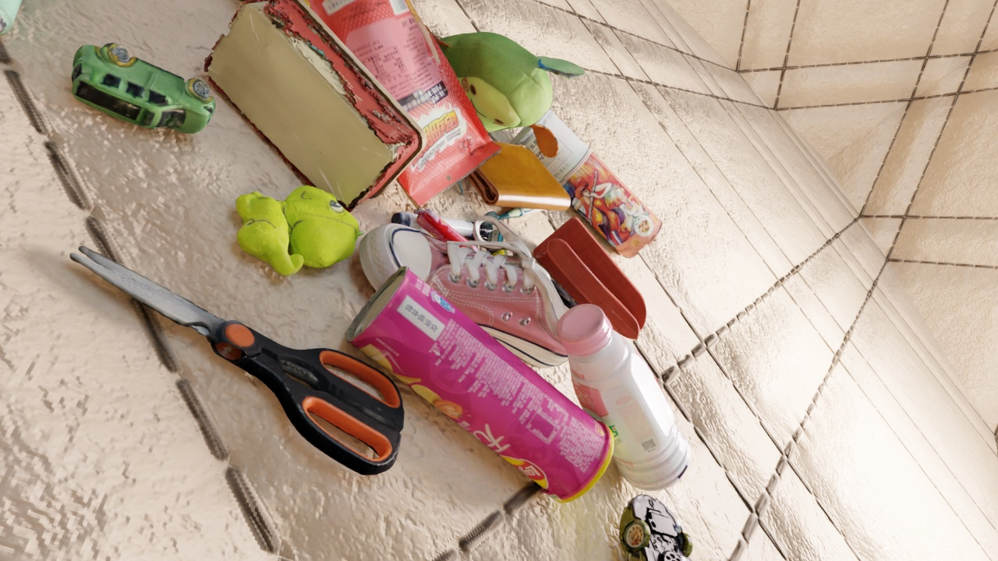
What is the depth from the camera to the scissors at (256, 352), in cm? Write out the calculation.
Edge pixels: (81, 247), (397, 457)
Physical size across the line of sight ~ 24.3 cm
Size in pixels = sqrt((397 - 81)**2 + (457 - 247)**2) = 379 px
Focal length ~ 720 px
Distance = focal length * physical size / size in pixels = 720 * 24.3 / 379 = 46.2 cm
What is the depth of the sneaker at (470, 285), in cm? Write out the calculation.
Edge pixels: (358, 249), (566, 351)
Physical size across the line of sight ~ 19.9 cm
Size in pixels = sqrt((566 - 358)**2 + (351 - 249)**2) = 232 px
Distance = focal length * physical size / size in pixels = 720 * 19.9 / 232 = 61.8 cm
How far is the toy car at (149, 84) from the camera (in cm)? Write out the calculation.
Edge pixels: (72, 62), (210, 119)
Physical size across the line of sight ~ 10.3 cm
Size in pixels = sqrt((210 - 72)**2 + (119 - 62)**2) = 149 px
Distance = focal length * physical size / size in pixels = 720 * 10.3 / 149 = 49.8 cm
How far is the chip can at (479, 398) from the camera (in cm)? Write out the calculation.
Edge pixels: (369, 299), (599, 478)
Physical size across the line of sight ~ 22.0 cm
Size in pixels = sqrt((599 - 369)**2 + (478 - 299)**2) = 291 px
Distance = focal length * physical size / size in pixels = 720 * 22.0 / 291 = 54.4 cm
